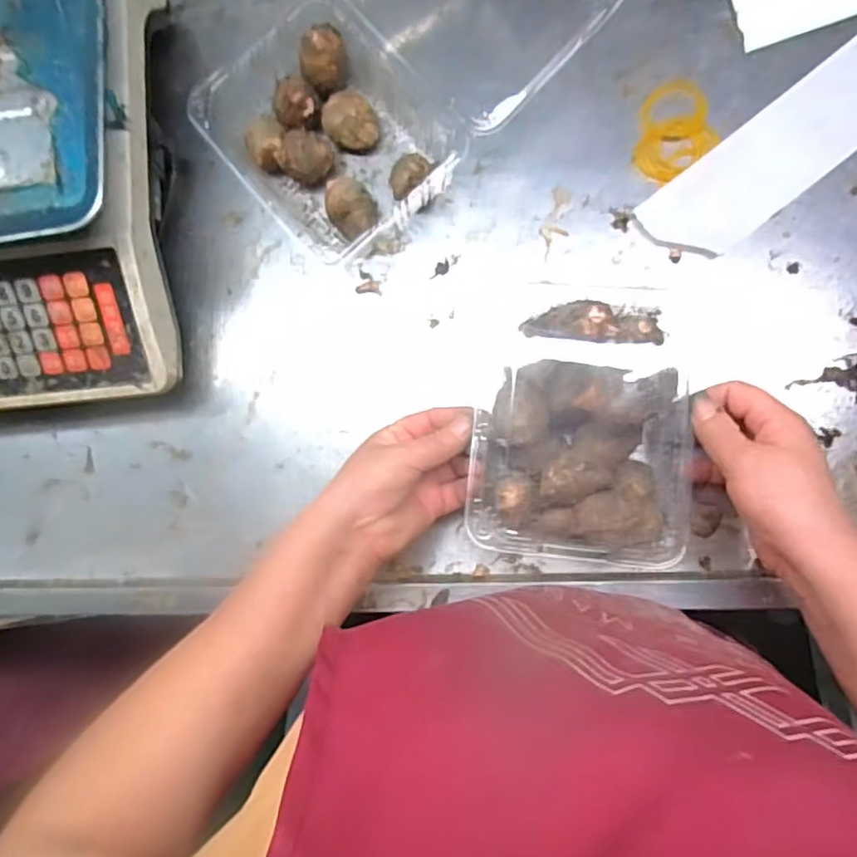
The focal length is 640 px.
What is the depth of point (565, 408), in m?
0.372
